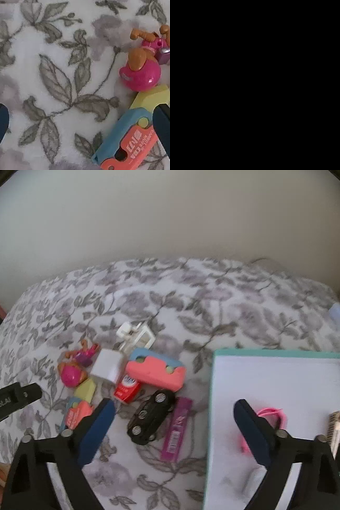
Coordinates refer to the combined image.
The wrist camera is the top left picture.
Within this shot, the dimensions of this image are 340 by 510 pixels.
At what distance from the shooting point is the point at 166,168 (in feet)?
0.615

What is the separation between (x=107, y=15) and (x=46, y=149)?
163 mm

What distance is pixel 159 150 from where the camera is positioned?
19.1cm

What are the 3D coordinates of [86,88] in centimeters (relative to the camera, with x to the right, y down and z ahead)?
(0.1, 0.3, 19.9)

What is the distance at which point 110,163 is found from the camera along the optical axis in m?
0.166

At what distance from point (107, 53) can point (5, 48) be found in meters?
0.113

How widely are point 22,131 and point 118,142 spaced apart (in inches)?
3.72

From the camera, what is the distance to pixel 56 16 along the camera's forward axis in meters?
0.210

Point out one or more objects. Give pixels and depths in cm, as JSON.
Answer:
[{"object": "floral fleece blanket", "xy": [24, 13], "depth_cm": 20.9}]

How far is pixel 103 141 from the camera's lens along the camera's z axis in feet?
0.622

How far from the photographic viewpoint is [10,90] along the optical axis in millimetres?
192

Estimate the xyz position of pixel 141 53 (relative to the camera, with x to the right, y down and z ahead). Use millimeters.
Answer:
(52, -28, 171)

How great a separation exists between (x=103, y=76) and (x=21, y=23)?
111mm

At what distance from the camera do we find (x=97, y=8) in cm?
21.6

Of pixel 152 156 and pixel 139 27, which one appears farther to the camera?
pixel 139 27

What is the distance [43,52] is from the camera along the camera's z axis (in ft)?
0.664

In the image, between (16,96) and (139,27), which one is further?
(139,27)
